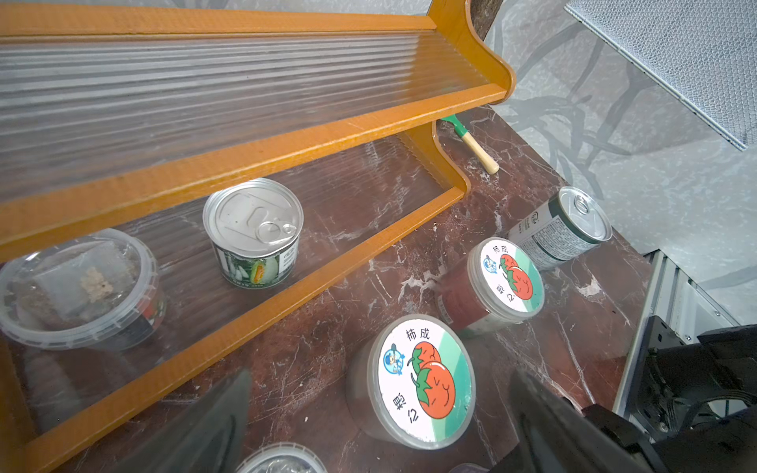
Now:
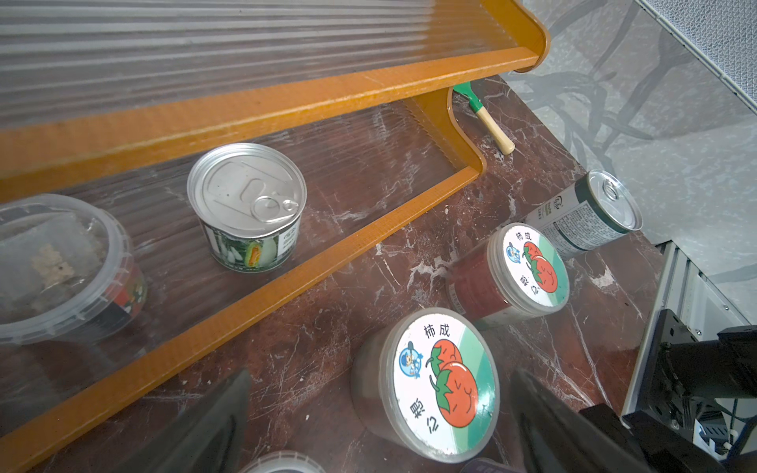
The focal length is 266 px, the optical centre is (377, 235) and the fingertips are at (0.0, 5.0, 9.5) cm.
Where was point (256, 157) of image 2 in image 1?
[261, 188]
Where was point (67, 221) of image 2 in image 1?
[107, 248]
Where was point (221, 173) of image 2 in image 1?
[231, 203]
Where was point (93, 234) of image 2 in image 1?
[127, 257]
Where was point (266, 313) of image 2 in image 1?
[269, 324]
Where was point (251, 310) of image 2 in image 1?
[256, 321]
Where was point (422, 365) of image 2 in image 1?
[404, 364]
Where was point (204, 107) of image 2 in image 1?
[220, 158]
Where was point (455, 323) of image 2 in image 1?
[435, 328]
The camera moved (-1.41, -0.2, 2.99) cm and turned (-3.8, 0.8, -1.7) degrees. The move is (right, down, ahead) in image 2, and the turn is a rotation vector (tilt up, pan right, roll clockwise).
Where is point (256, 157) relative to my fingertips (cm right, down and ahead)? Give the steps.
Same point in image 1: (261, 188)
Lens distortion: small
Without the rotation = (261, 188) rotated by (3.8, -0.8, 1.7) degrees = (257, 166)
Shift in y = 166 - 157 = 9 px, too small to triangulate
Depth ~ 19.9 cm
Right of the camera ~ -9.0 cm
Down from the camera ~ -5.5 cm
Offset = (right, down, depth) - fingertips = (-9.0, -5.5, 19.9) - (0.0, 5.0, 9.5) = (-9.0, -10.5, 10.4) cm
Between the fingers? no
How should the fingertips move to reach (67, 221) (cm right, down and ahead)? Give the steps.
Same point in image 1: (107, 248)
Lens distortion: small
Without the rotation = (107, 248) rotated by (3.8, -0.8, 1.7) degrees = (99, 222)
Shift in x = 99 - 67 = 32 px
Pixels from centre = 99 - 377 = -278 px
Depth = (focal length * move right - pixels from centre * move ahead) / shift = (266 * (-1.41) - (-278) * 2.99) / 32 = (-375.06 - (-831.22)) / 32 = 456.16 / 32 = 14.3 cm
Right of the camera = (x - centre x) * depth / focal length = (67 - 377) * 14.3 / 266 = -16.7 cm
Down from the camera = (y - centre y) * depth / focal length = (221 - 235) * 14.3 / 266 = -0.8 cm
Offset = (right, down, depth) - fingertips = (-16.7, -0.8, 14.3) - (0.0, 5.0, 9.5) = (-16.7, -5.8, 4.8) cm
Between the fingers? no
